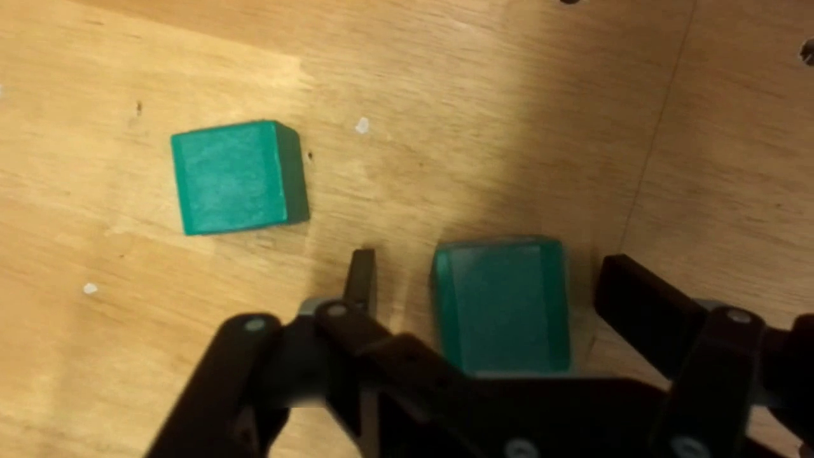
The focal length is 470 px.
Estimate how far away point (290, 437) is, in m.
0.171
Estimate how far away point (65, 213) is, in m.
0.175
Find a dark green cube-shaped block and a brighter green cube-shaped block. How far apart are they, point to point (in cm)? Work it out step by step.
Dark green cube-shaped block: at (503, 305), depth ≈ 13.5 cm
Brighter green cube-shaped block: at (232, 179), depth ≈ 14.4 cm
Gap across the image ≈ 9.0 cm
Depth gap = 14.4 − 13.5 = 0.9 cm
Distance = √(gap across the image² + depth gap²) = √(9.0² + 0.9²) = 9.0 cm
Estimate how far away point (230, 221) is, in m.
0.144
